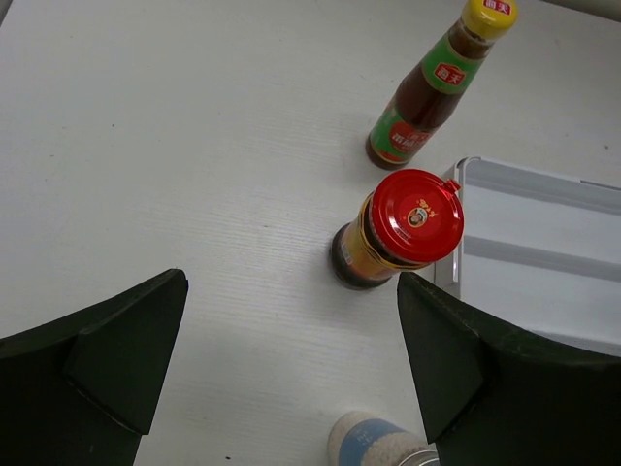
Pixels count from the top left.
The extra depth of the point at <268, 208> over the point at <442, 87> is 8.7 centimeters.
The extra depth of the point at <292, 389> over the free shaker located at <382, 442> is 9.3 centimeters.
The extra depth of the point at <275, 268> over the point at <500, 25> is 12.2 centimeters.
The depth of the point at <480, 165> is 38.6 centimeters.
